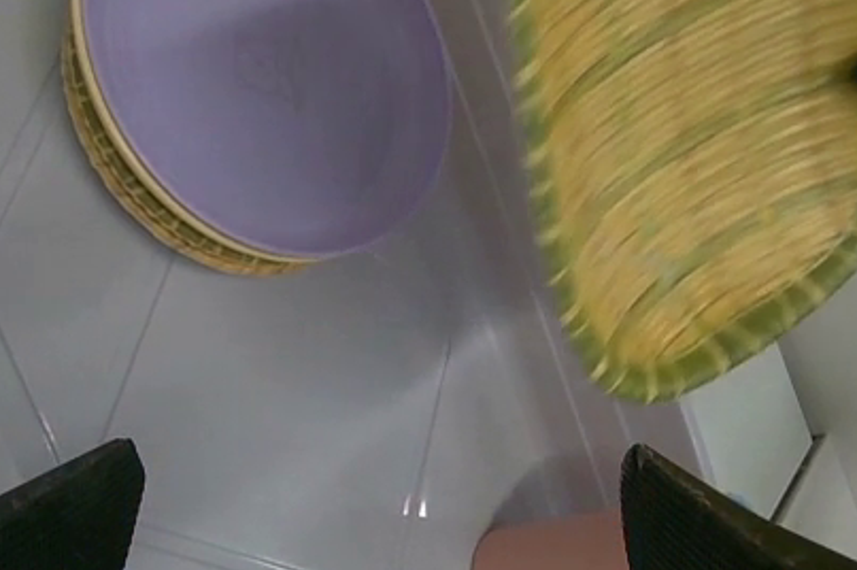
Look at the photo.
lateral correction for the woven-rimmed plates at x=132, y=186 = 117 mm to the left
